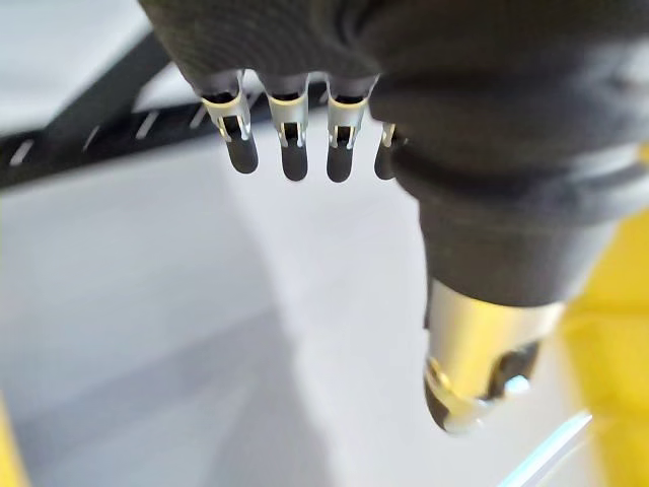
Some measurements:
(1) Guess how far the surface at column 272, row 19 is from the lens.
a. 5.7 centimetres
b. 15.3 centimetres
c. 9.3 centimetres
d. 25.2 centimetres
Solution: c.
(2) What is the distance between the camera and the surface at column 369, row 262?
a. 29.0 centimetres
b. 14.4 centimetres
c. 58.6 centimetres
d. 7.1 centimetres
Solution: c.
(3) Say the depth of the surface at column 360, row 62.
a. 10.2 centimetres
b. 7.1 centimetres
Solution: a.
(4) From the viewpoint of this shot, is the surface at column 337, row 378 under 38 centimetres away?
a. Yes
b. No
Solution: b.
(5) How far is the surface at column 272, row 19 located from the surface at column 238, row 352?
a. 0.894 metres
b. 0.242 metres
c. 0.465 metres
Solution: c.
